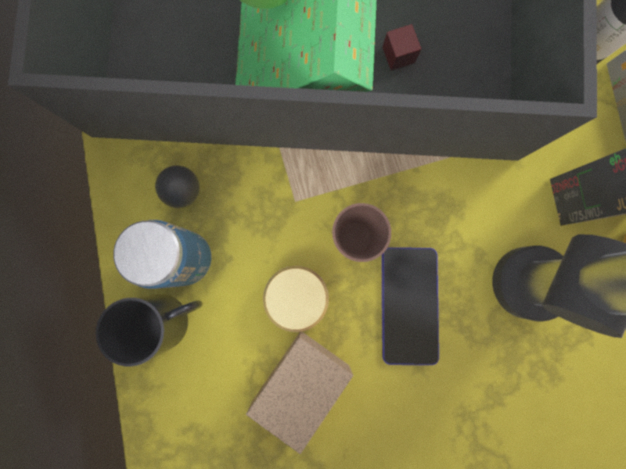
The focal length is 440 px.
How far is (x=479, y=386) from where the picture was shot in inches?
22.97

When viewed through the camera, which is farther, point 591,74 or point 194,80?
point 194,80

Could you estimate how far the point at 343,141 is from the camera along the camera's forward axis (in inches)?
22.42

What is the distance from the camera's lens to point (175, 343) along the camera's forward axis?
0.56m

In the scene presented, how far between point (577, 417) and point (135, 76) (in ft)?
2.51

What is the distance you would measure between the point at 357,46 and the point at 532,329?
1.420 ft

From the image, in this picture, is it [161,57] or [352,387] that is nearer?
[352,387]

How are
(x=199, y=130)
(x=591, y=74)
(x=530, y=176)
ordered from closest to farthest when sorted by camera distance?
(x=591, y=74), (x=199, y=130), (x=530, y=176)

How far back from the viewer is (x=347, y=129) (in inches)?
20.49

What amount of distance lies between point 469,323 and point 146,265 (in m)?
0.42

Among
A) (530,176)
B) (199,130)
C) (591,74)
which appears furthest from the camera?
(530,176)

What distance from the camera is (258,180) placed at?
0.61m

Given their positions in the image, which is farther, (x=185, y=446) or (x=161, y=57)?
(x=161, y=57)

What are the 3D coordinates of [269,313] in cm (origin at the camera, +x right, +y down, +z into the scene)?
(-5.5, 10.0, 55.7)

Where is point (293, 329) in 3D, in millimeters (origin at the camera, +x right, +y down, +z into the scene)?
(-24, 121, 555)

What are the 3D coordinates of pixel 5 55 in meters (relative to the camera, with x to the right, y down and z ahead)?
(-0.429, -0.251, 0.609)

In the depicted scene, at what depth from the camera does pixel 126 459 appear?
1.881 feet

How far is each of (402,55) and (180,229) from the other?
36.8 centimetres

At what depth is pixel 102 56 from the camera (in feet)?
1.99

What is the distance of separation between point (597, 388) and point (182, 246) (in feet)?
1.86

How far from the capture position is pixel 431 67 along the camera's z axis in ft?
2.04

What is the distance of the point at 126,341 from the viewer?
0.55 metres

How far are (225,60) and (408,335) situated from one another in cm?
46.0
